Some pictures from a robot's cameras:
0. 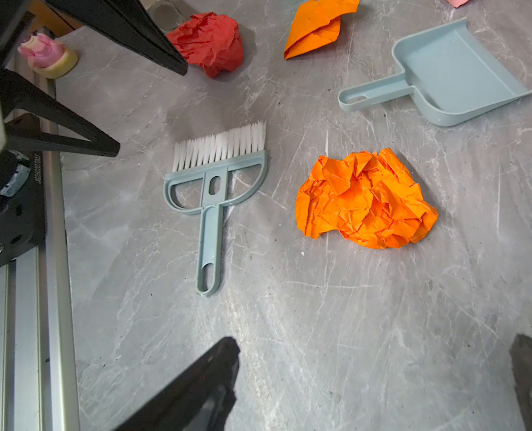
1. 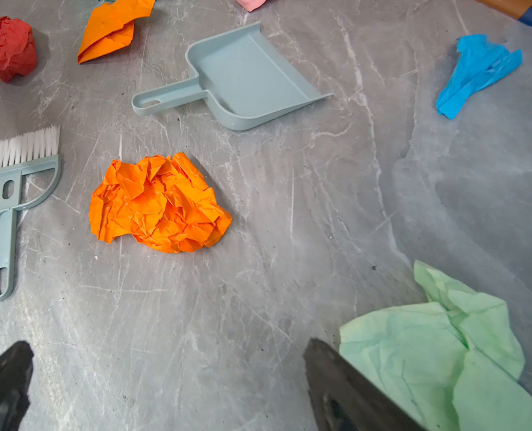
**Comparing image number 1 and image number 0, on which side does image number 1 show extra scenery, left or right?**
Right

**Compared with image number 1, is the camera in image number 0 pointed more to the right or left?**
Left

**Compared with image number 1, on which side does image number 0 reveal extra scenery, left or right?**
Left

